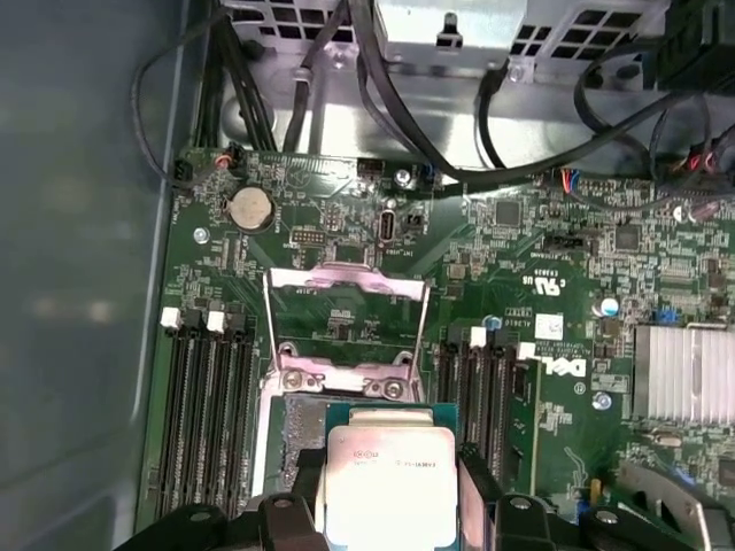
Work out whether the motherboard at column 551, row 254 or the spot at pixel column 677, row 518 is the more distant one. the motherboard at column 551, row 254
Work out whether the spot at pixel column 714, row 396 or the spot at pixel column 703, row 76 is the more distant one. the spot at pixel column 714, row 396
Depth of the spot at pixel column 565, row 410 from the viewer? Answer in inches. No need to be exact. around 8 inches
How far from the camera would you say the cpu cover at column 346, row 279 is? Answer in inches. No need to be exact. around 9 inches
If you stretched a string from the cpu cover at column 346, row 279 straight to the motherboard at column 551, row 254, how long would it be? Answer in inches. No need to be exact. around 4 inches
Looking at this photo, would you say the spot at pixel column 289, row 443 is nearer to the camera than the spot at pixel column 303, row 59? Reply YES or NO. YES
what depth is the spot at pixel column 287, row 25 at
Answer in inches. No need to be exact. around 9 inches
